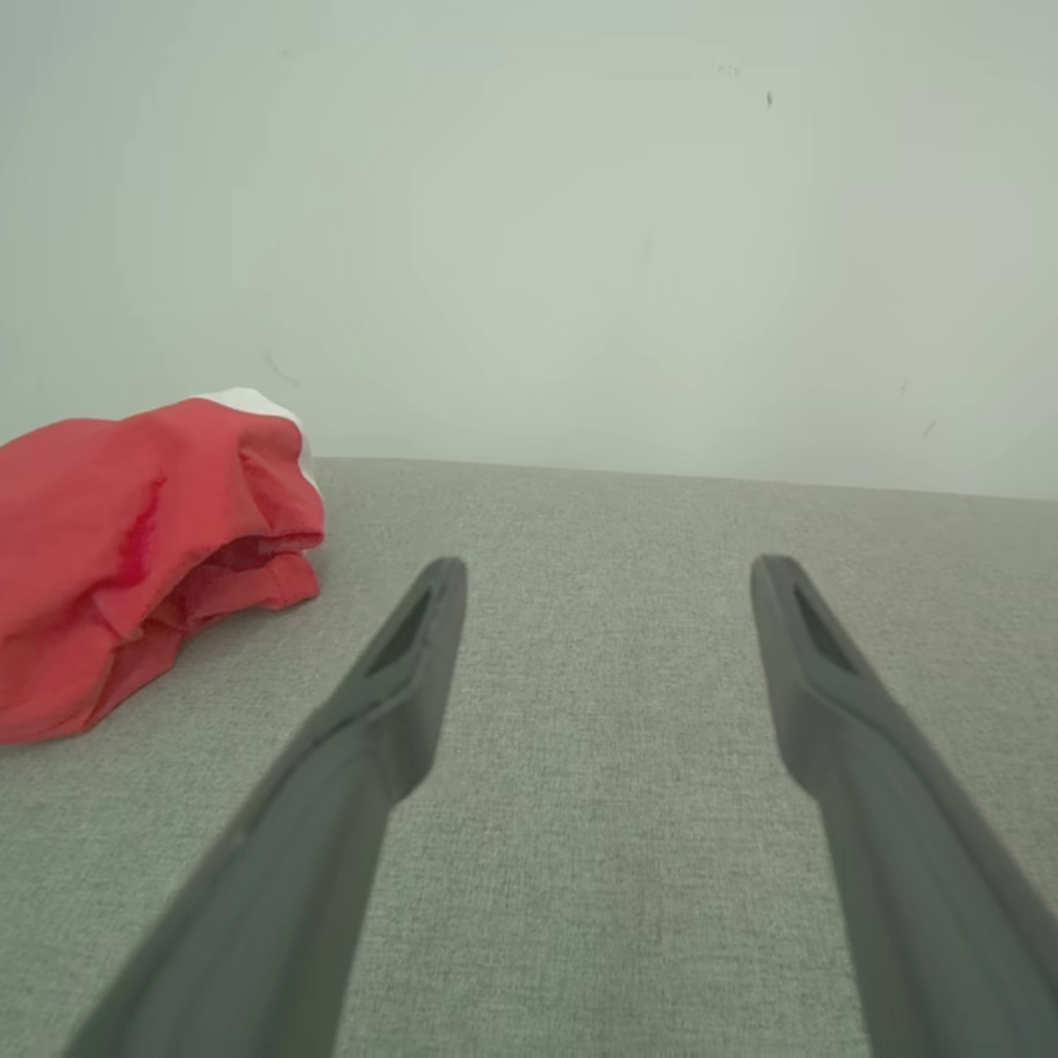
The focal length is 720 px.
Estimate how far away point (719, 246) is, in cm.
57.0
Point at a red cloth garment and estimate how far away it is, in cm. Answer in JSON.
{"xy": [125, 526], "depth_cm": 26.2}
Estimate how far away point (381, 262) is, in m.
0.583
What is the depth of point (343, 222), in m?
0.571
